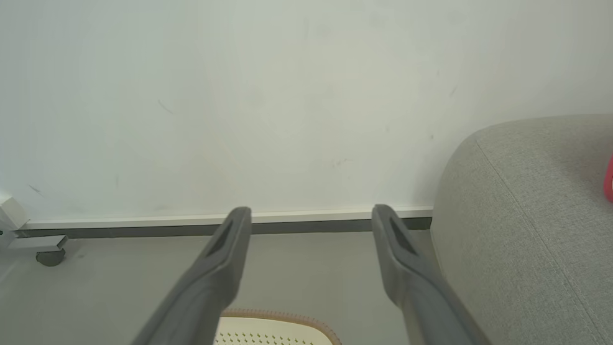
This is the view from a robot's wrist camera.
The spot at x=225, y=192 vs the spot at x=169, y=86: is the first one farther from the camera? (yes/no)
yes
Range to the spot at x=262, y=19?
0.580 m
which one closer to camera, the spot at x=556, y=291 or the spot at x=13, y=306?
the spot at x=556, y=291
